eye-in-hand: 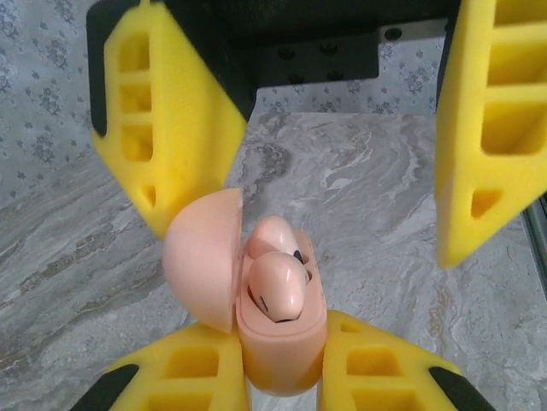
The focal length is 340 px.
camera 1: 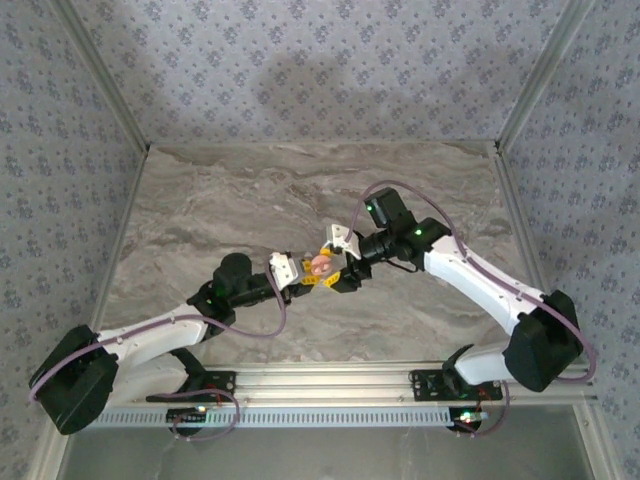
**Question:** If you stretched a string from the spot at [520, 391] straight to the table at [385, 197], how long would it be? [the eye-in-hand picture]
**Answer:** I'd say 233 mm.

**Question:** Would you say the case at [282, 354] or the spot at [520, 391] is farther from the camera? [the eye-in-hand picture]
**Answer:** The spot at [520, 391] is the more distant one.

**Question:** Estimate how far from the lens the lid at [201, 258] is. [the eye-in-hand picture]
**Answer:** Looks like 67 mm.

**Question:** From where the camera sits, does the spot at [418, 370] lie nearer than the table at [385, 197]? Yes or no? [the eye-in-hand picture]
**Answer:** Yes

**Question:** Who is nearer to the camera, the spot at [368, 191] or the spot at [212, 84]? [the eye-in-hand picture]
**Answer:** The spot at [212, 84] is nearer the lens.

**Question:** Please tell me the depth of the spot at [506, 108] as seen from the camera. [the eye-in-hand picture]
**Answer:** 62 mm from the camera.

